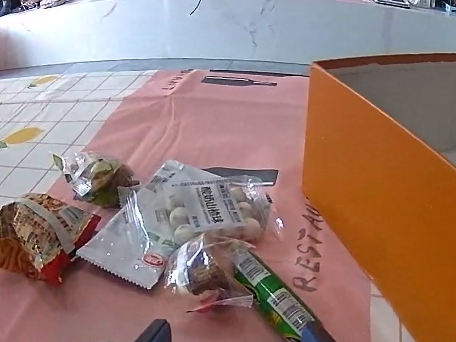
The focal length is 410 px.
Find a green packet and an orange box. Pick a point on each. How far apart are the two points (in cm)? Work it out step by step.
Green packet: pixel (278, 304), depth ≈ 24.0 cm
Orange box: pixel (446, 168), depth ≈ 17.9 cm
Difference across the image ≈ 10.6 cm
Depth difference = 24.0 − 17.9 = 6.1 cm
Distance = √(difference across the image² + depth difference²) = √(10.6² + 6.1²) = 12.2 cm
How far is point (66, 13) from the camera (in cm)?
160.5
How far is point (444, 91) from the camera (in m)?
0.338
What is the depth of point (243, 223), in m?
0.296
